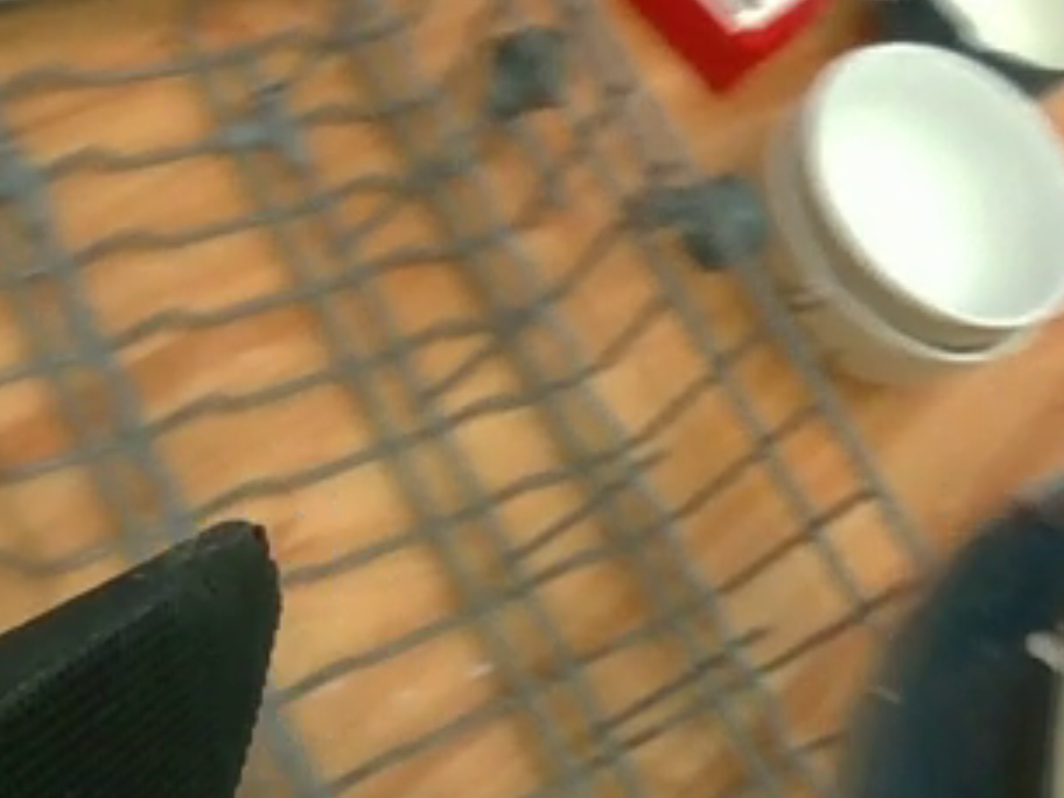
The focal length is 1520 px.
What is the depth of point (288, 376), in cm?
46.8
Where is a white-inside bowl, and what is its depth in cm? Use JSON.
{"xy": [950, 183], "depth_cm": 55.0}
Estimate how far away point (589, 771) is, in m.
0.46
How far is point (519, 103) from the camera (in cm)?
52.5
